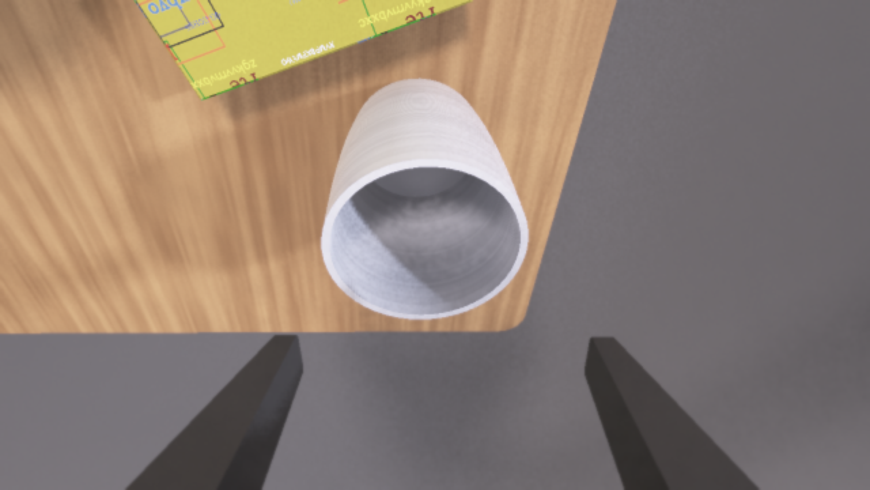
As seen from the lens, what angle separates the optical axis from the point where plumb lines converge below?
~40 deg
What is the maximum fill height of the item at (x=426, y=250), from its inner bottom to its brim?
~0.07 m
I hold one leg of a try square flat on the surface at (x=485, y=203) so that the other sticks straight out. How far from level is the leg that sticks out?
~4 deg
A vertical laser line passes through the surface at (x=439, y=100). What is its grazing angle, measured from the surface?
~5 deg
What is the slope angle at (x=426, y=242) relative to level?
~87 deg
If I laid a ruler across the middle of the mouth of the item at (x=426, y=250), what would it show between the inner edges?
~0.06 m
